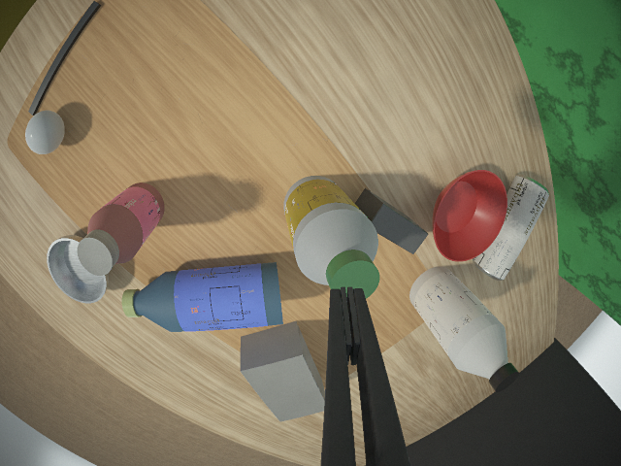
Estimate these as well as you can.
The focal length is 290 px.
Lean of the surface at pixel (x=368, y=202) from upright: 0°
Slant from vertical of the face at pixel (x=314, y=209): 0°
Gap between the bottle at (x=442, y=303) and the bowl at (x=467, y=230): 1 inch
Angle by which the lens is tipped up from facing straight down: 27°
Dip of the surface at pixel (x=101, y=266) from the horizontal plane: 0°
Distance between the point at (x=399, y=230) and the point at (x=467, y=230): 5 inches
